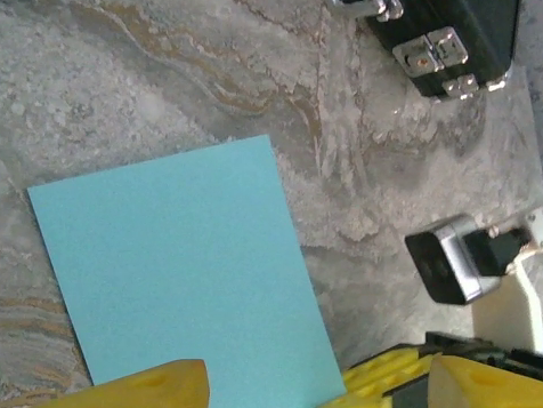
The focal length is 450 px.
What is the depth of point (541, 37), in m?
0.549
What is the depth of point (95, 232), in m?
0.163
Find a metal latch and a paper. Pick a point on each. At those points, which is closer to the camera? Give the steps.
Metal latch: pixel (435, 50), depth ≈ 27.1 cm
Paper: pixel (173, 250), depth ≈ 18.5 cm
Depths: 18.5 < 27.1
Closer to the camera: paper
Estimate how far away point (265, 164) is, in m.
0.222
